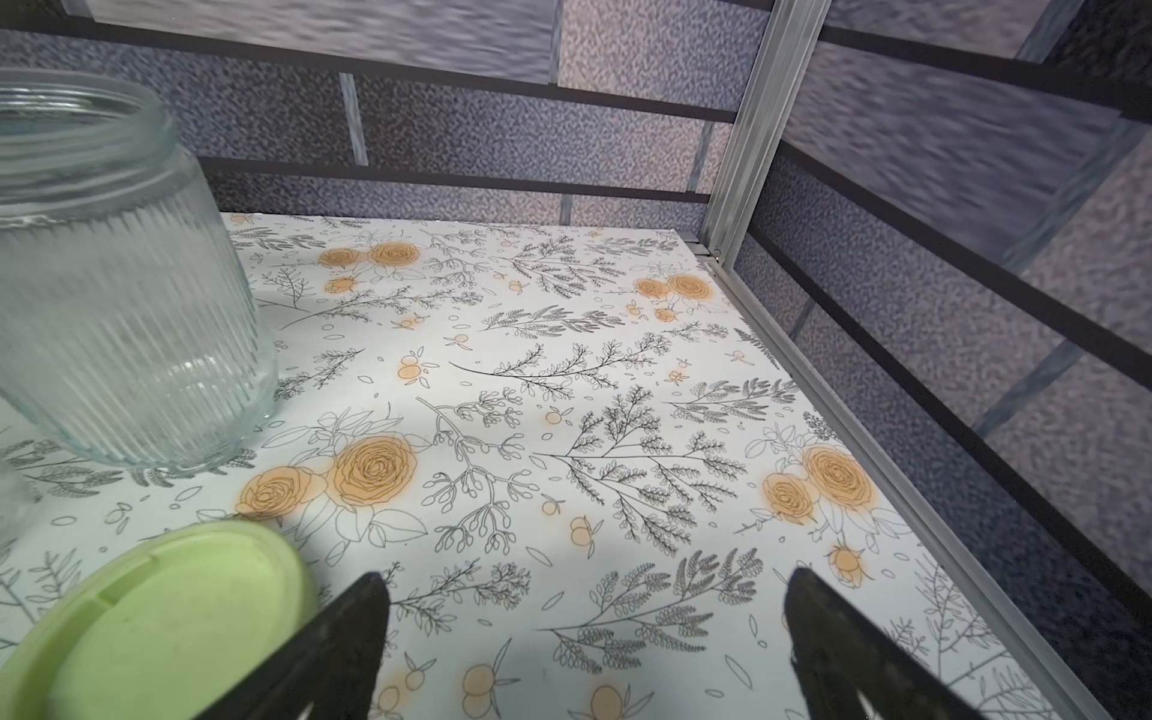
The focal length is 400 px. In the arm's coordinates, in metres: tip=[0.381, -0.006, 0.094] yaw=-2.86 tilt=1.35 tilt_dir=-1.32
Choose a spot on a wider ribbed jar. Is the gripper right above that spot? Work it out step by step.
Wider ribbed jar: pixel (138, 358)
Going straight down, the gripper lands at: (555, 698)
Gap right in the picture ≈ -0.157 m
Gap up in the picture ≈ 0.067 m
Picture right, in the arm's axes = (cos(yaw), sin(yaw)) = (cos(-2.86), sin(-2.86)) = (-0.961, -0.278)
Picture up, in the arm's axes = (-sin(yaw), cos(yaw)) = (0.278, -0.961)
Move = gap right × picture right + gap up × picture up = -0.157 × (-0.961, -0.278) + 0.067 × (0.278, -0.961) = (0.170, -0.021) m
New position = tip + move = (0.381, -0.006) + (0.170, -0.021) = (0.551, -0.027) m
Distance to move = √(0.170² + (-0.021)²) = 0.171 m
Lined up (within 0.02 m)? 0.171 ≥ 0.02, so no
